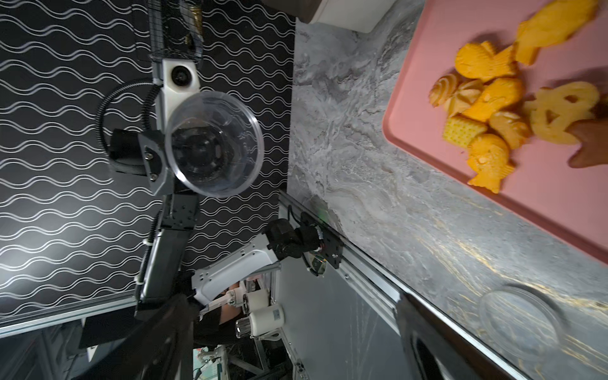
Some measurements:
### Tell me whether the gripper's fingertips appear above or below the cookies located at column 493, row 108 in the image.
below

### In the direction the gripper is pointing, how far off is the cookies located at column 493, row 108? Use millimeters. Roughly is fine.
179 mm

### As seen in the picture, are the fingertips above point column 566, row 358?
yes

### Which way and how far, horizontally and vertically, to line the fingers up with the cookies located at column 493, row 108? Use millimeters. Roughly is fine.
right by 213 mm, then up by 55 mm

